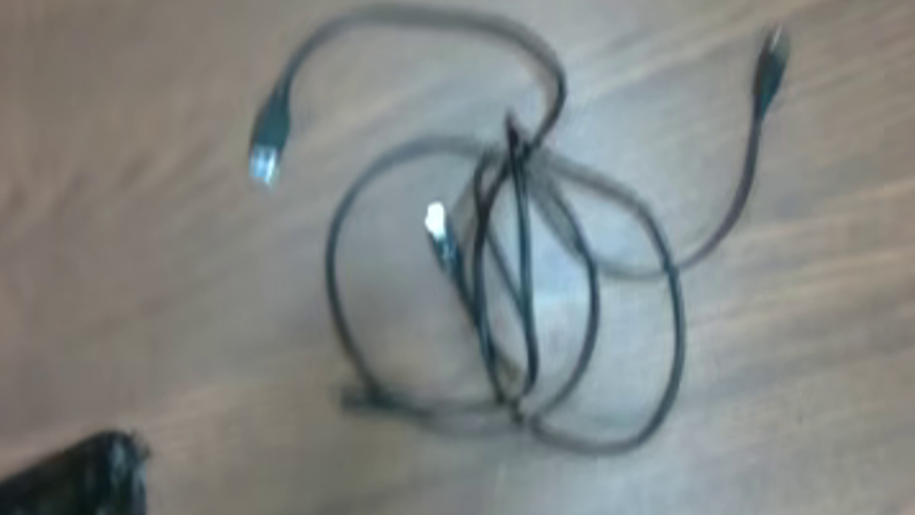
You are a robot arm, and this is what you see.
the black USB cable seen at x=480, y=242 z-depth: 43.0 centimetres
